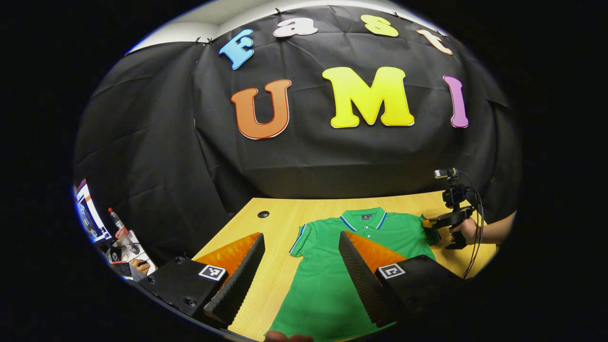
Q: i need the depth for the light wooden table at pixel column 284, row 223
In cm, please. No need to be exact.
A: 54 cm, roughly.
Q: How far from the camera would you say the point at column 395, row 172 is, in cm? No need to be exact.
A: The point at column 395, row 172 sits about 54 cm away.
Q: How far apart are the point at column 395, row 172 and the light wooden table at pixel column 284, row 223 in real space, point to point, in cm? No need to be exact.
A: Just about 50 cm.
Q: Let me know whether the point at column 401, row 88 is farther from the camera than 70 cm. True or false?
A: False.
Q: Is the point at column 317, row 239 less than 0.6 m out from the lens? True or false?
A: True.
